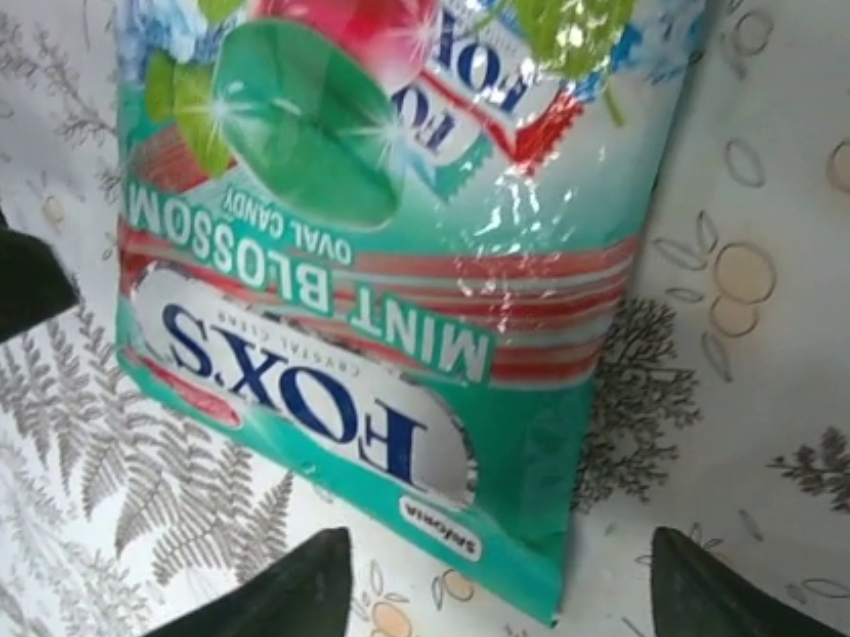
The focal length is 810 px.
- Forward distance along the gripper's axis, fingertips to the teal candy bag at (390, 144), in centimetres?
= 4.3
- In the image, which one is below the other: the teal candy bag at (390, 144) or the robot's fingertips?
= the robot's fingertips
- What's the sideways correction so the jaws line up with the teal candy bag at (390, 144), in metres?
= 0.018 to the left
